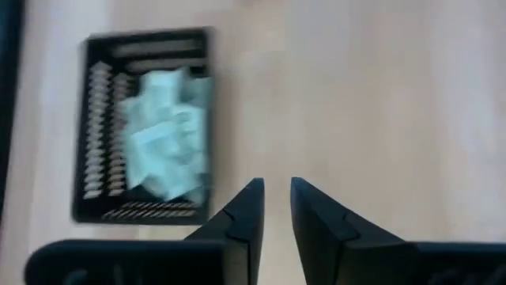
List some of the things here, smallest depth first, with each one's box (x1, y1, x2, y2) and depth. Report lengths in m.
light blue cloth: [120, 69, 211, 203], 0.208 m
black plastic basket: [72, 28, 212, 225], 0.235 m

